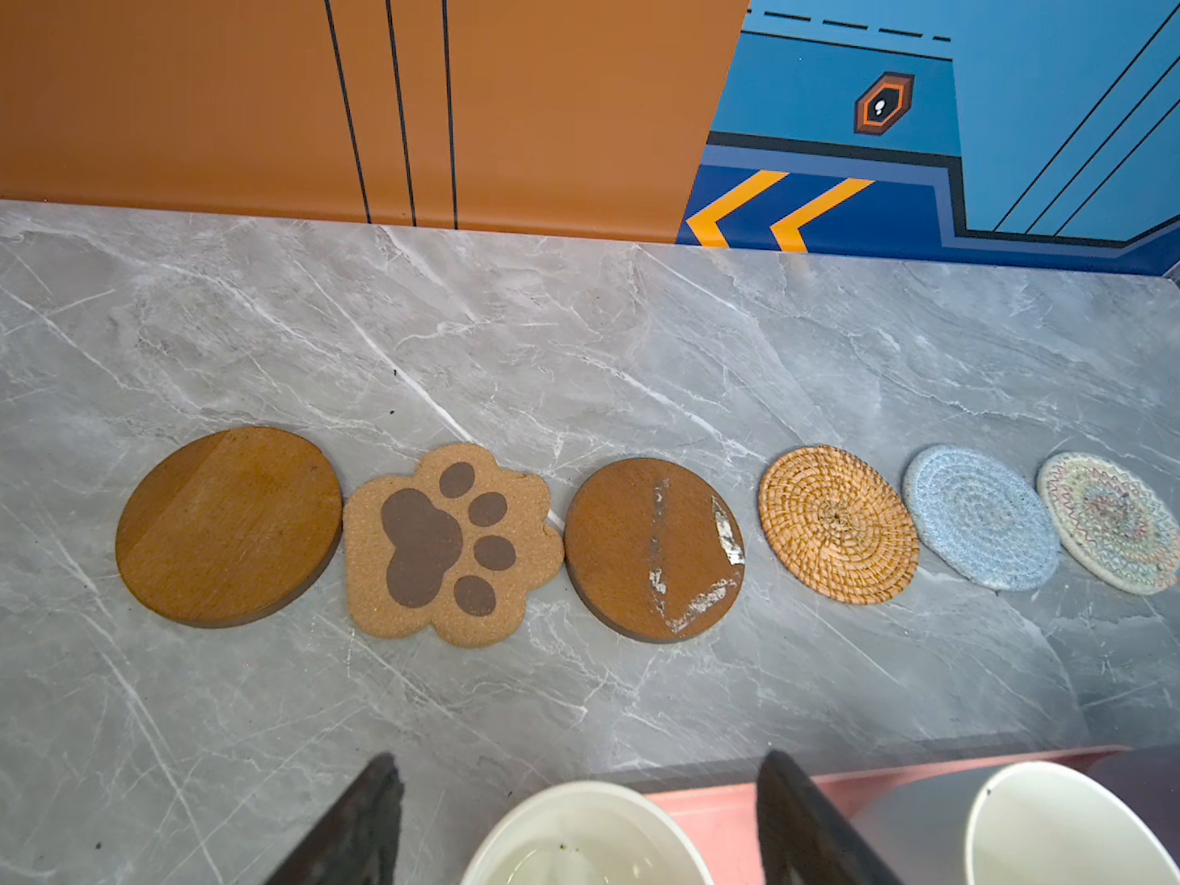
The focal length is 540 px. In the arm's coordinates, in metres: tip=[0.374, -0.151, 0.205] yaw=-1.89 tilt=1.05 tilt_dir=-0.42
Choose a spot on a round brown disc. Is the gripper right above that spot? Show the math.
Round brown disc: at (231, 520)
Going straight down, the gripper lands at: (529, 819)
Gap right in the picture ≈ -0.157 m
Gap up in the picture ≈ 0.135 m
Picture right, in the arm's axes = (cos(yaw), sin(yaw)) = (cos(-1.89), sin(-1.89)) = (-0.314, -0.949)
Picture up, in the arm's axes = (-sin(yaw), cos(yaw)) = (0.949, -0.314)
Move = gap right × picture right + gap up × picture up = -0.157 × (-0.314, -0.949) + 0.135 × (0.949, -0.314) = (0.177, 0.107) m
New position = tip + move = (0.374, -0.151) + (0.177, 0.107) = (0.551, -0.044) m
Distance to move = √(0.177² + 0.107²) = 0.207 m
Lined up (within 0.02 m)? 0.207 ≥ 0.02, so no
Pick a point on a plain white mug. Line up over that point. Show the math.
Plain white mug: at (1029, 860)
Going straight down, the gripper lands at: (529, 819)
Gap right in the picture ≈ 0.210 m
Gap up in the picture ≈ -0.013 m
Picture right, in the arm's axes = (cos(yaw), sin(yaw)) = (cos(-1.89), sin(-1.89)) = (-0.314, -0.949)
Picture up, in the arm's axes = (-sin(yaw), cos(yaw)) = (0.949, -0.314)
Move = gap right × picture right + gap up × picture up = 0.210 × (-0.314, -0.949) + (-0.013) × (0.949, -0.314) = (-0.078, -0.195) m
New position = tip + move = (0.374, -0.151) + (-0.078, -0.195) = (0.296, -0.346) m
Distance to move = √((-0.078)² + (-0.195)²) = 0.210 m
Lined up to begin with (within 0.02 m)? 0.210 ≥ 0.02, so no
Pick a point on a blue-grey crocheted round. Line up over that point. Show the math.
Blue-grey crocheted round: at (980, 513)
Going straight down, the gripper lands at: (529, 819)
Gap right in the picture ≈ 0.314 m
Gap up in the picture ≈ 0.172 m
Picture right, in the arm's axes = (cos(yaw), sin(yaw)) = (cos(-1.89), sin(-1.89)) = (-0.314, -0.949)
Picture up, in the arm's axes = (-sin(yaw), cos(yaw)) = (0.949, -0.314)
Move = gap right × picture right + gap up × picture up = 0.314 × (-0.314, -0.949) + 0.172 × (0.949, -0.314) = (0.065, -0.352) m
New position = tip + move = (0.374, -0.151) + (0.065, -0.352) = (0.439, -0.503) m
Distance to move = √(0.065² + (-0.352)²) = 0.358 m
Lined up to begin with (within 0.02 m)? 0.358 ≥ 0.02, so no
